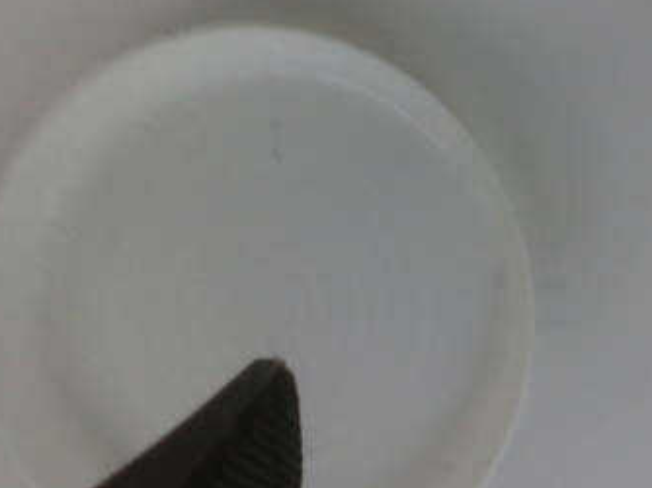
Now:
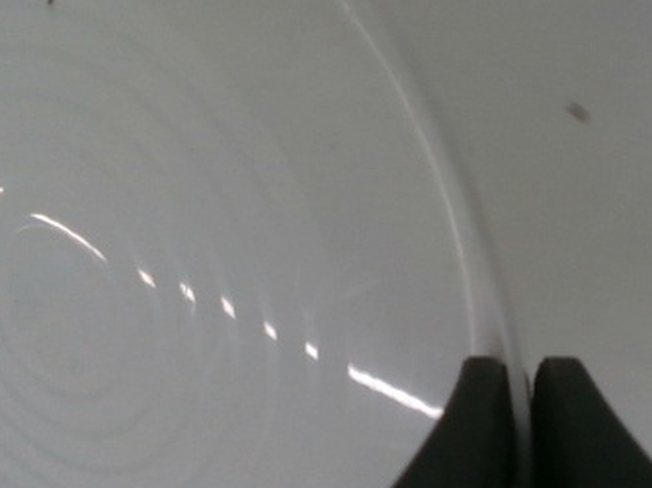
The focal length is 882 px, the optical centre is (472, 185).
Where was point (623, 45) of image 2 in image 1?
out of view
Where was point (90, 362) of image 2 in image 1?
out of view
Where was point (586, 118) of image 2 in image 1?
[182, 24]
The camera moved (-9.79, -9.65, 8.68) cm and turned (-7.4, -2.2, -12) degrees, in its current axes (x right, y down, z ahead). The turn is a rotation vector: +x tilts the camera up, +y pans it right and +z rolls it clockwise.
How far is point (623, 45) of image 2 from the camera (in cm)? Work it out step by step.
In image 1: out of view, so can't triangulate
Depth by eye ≈ 20.7 cm
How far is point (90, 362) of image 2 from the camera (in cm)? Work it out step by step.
In image 1: out of view, so can't triangulate
Depth by eye ≈ 15.1 cm
